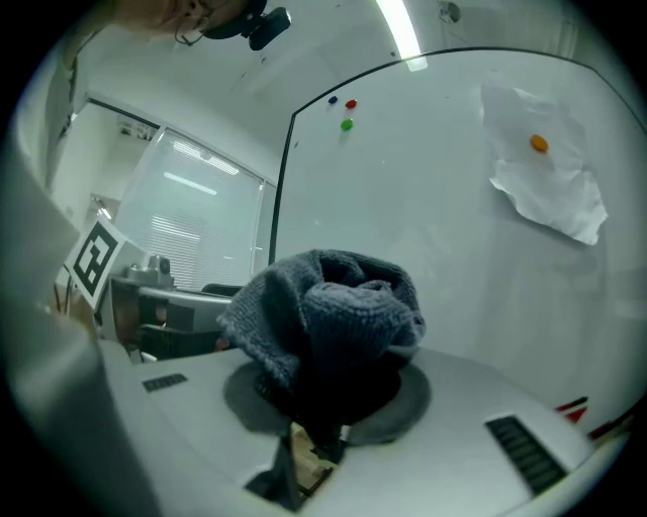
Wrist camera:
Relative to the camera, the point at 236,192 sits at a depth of 144.6 centimetres.
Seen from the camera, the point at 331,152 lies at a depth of 28.9 centimetres.
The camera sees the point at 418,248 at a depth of 17.7 centimetres.
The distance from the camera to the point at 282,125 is 192.1 centimetres.
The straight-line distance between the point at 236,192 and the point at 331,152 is 161.5 centimetres.
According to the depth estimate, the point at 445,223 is 16.1 centimetres from the camera.
